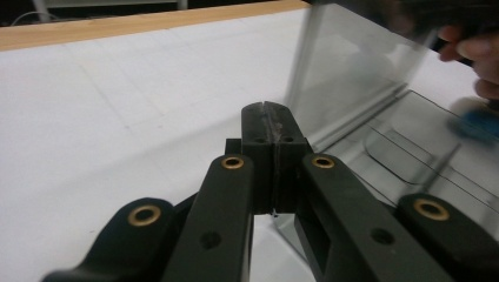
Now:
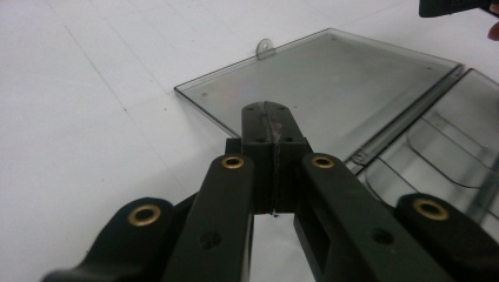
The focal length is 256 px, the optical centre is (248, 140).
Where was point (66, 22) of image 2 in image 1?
[81, 63]
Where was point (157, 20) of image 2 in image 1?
[155, 60]
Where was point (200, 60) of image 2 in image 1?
[191, 90]
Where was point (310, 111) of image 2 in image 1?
hidden
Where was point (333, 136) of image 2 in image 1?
hidden
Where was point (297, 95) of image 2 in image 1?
hidden
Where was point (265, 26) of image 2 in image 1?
[245, 64]
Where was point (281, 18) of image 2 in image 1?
[259, 58]
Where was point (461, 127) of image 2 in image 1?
[413, 139]
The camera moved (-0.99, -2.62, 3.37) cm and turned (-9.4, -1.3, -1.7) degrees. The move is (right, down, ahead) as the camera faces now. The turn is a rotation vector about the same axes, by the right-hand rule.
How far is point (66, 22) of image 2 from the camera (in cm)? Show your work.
Same point in image 1: (81, 63)
Lens distortion: small
Without the rotation = (81, 63) rotated by (9.4, 1.3, 1.7) degrees = (81, 11)
Parallax in x = 81 - 66 = 15 px
Pixels from centre = 81 - 248 = -167 px
Depth = (focal length * move right - pixels from centre * move ahead) / parallax = (256 * (-0.99) - (-167) * 3.37) / 15 = (-253.44 - (-562.79)) / 15 = 309.35 / 15 = 20.6 cm
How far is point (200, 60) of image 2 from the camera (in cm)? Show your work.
Same point in image 1: (191, 90)
Lens distortion: small
Without the rotation = (191, 90) rotated by (9.4, 1.3, 1.7) degrees = (197, 43)
Parallax in y = 43 - 60 = -17 px
Pixels from centre = 43 - 140 = -97 px
Depth = (focal length * move down - pixels from centre * move ahead) / parallax = (256 * (-2.62) - (-97) * 3.37) / (-17) = (-670.72 - (-326.89)) / (-17) = -343.83 / (-17) = 20.2 cm
